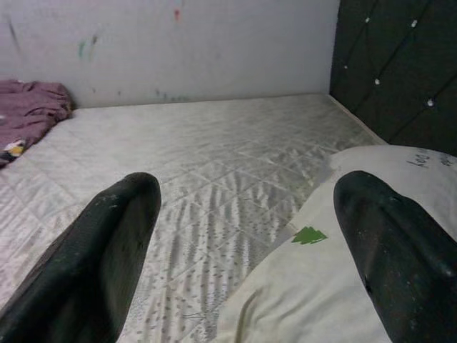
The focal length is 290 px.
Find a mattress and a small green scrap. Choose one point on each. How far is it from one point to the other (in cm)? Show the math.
Mattress: pixel (235, 163), depth ~ 86.7 cm
Small green scrap: pixel (308, 235), depth ~ 41.8 cm
Gap across the image ~ 14.8 cm
Depth gap = 86.7 - 41.8 = 44.9 cm
Total distance = sqrt(gap across the image**2 + depth gap**2) = sqrt(14.8**2 + 44.9**2) = 47.3 cm
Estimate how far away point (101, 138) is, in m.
1.075
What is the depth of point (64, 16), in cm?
122.3
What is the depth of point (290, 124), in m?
1.088
